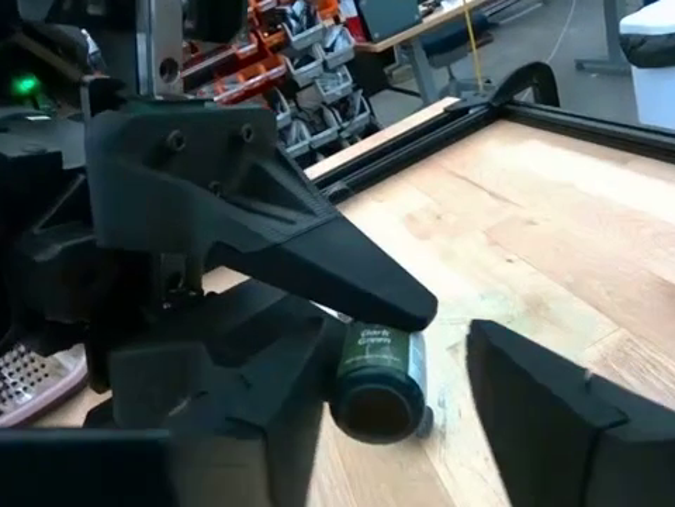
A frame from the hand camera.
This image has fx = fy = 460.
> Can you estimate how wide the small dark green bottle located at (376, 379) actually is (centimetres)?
about 1.7 cm
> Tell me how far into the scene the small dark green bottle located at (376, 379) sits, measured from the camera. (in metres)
about 0.082 m
